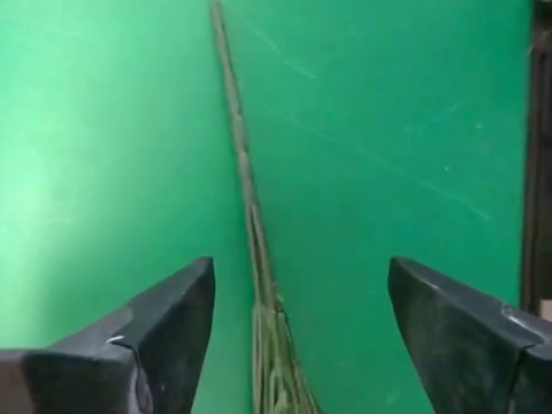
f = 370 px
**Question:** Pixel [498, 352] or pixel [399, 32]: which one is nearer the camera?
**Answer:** Pixel [498, 352].

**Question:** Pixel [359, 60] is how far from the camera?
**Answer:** Approx. 180 mm.

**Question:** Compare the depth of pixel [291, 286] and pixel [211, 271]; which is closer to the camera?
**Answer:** Pixel [211, 271].

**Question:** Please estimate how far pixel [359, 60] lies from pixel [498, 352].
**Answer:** Approx. 151 mm.

